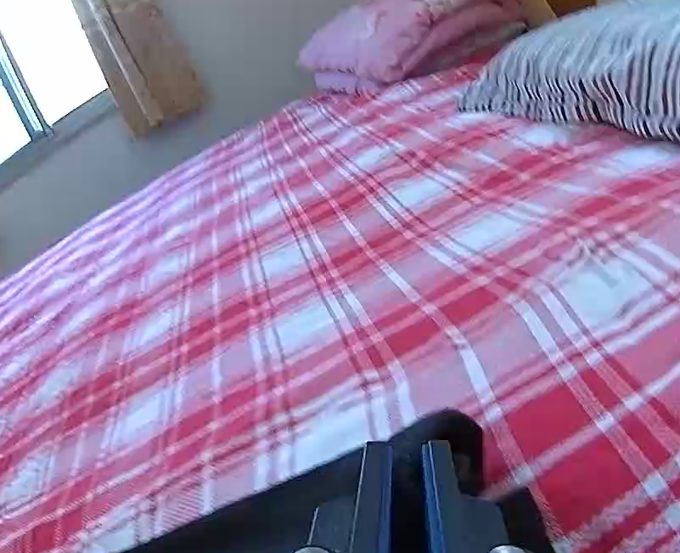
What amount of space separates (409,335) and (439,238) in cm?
15.0

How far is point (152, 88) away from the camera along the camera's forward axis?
2.04m

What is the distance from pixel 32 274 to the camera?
1293mm

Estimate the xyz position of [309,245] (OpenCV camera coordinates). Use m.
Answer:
(-0.033, -0.033, 0.565)

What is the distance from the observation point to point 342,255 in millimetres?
511

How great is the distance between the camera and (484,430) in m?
0.21

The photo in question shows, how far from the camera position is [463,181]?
53.0 cm

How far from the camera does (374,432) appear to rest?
253 millimetres

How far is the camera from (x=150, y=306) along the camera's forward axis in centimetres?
63.6

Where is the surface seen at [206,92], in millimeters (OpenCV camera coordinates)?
(-611, -831, 2204)

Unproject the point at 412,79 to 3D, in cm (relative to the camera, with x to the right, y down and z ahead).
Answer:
(14.4, -41.9, 104.5)

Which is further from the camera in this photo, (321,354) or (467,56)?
(467,56)

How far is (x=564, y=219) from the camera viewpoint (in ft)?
1.16

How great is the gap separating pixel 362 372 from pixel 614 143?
35.2 centimetres

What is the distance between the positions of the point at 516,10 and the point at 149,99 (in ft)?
5.14

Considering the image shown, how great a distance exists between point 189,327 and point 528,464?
0.42m

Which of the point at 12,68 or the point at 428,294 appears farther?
the point at 12,68

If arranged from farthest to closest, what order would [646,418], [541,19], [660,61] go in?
[541,19] → [660,61] → [646,418]

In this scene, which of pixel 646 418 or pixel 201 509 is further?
pixel 201 509

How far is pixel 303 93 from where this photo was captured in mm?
2278

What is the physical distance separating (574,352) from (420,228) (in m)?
0.27

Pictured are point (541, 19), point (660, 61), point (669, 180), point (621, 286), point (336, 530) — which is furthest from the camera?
point (541, 19)

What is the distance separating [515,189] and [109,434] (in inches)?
17.11
